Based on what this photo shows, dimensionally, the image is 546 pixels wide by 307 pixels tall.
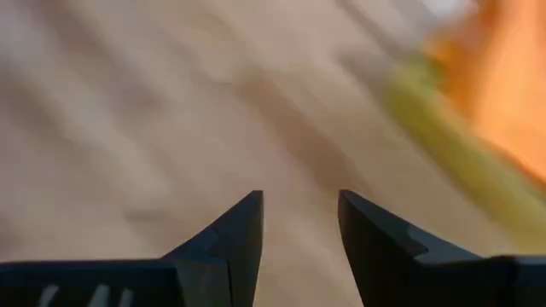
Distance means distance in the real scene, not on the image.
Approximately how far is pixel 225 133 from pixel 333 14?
0.491 feet

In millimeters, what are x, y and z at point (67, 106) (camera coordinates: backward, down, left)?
(-208, -37, 158)

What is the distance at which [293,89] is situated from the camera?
0.239 meters

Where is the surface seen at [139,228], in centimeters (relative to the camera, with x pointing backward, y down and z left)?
(-20.4, 5.5, 10.1)

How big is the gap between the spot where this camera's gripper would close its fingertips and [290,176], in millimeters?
118

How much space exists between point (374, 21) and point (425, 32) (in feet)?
0.176

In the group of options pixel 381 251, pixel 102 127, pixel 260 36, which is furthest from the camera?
pixel 260 36

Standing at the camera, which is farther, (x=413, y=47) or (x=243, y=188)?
(x=413, y=47)

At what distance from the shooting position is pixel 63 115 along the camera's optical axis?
0.679 feet

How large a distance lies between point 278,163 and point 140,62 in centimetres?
13.8

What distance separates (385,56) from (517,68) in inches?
5.64

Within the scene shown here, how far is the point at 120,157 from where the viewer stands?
0.209m

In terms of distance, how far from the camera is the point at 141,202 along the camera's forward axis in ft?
0.679

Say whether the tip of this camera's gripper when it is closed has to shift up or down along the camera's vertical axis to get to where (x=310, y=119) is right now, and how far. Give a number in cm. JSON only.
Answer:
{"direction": "up", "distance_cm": 4.8}

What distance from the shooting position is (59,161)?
202mm

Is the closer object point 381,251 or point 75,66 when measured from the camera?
point 381,251

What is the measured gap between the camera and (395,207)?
237mm

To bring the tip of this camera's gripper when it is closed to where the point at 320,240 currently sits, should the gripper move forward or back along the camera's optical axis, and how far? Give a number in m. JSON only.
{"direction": "forward", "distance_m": 0.115}

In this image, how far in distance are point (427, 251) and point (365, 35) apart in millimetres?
243

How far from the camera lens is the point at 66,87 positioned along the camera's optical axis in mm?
210

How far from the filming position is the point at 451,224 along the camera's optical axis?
24.3 centimetres

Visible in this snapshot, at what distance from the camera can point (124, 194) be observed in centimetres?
20.6

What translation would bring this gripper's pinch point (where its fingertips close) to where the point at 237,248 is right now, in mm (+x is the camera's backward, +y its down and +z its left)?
(46, 3, 19)

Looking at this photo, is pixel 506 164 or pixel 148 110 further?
pixel 506 164

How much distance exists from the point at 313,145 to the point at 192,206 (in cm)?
10.9

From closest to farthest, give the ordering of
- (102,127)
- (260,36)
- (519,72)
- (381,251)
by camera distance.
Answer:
(381,251), (102,127), (260,36), (519,72)

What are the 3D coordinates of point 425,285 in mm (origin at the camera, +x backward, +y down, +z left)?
(-54, 26, -29)
